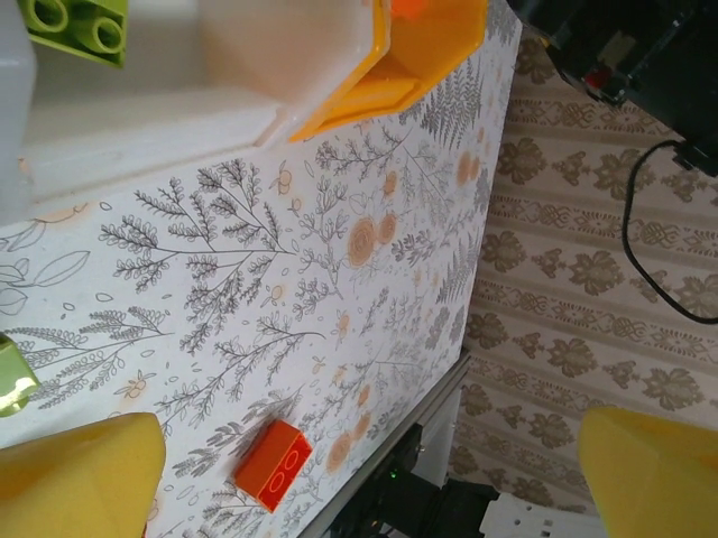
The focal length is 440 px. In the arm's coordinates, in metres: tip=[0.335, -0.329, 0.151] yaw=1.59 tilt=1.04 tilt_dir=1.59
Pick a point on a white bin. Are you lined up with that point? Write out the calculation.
White bin: at (145, 124)
Where the gripper would land if lowered straight down: (50, 287)
Gap right in the picture: about 0.021 m
Gap up in the picture: about 0.056 m
Picture right, in the arm's axes = (cos(yaw), sin(yaw)) = (cos(1.59), sin(1.59)) = (-0.019, 1.000)
Picture up, in the arm's axes = (-sin(yaw), cos(yaw)) = (-1.000, -0.019)
Move = gap right * picture right + gap up * picture up = 0.021 * (-0.019, 1.000) + 0.056 * (-1.000, -0.019) = (-0.056, 0.020) m
Goal = tip + move = (0.335, -0.329) + (-0.056, 0.020) = (0.279, -0.309) m
Distance to move = sqrt((-0.056)^2 + 0.020^2) = 0.059 m
Lined up (within 0.02 m)? 0.059 >= 0.02, so no
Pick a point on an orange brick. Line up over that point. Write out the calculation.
Orange brick: at (273, 464)
Where the gripper would land if lowered straight down: (50, 287)
Gap right in the picture: about 0.076 m
Gap up in the picture: about -0.159 m
Picture right, in the arm's axes = (cos(yaw), sin(yaw)) = (cos(1.59), sin(1.59)) = (-0.019, 1.000)
Picture up, in the arm's axes = (-sin(yaw), cos(yaw)) = (-1.000, -0.019)
Move = gap right * picture right + gap up * picture up = 0.076 * (-0.019, 1.000) + (-0.159) * (-1.000, -0.019) = (0.158, 0.079) m
Goal = tip + move = (0.335, -0.329) + (0.158, 0.079) = (0.493, -0.250) m
Distance to move = sqrt(0.158^2 + 0.079^2) = 0.177 m
Lined up already (within 0.02 m)? 0.177 >= 0.02, so no
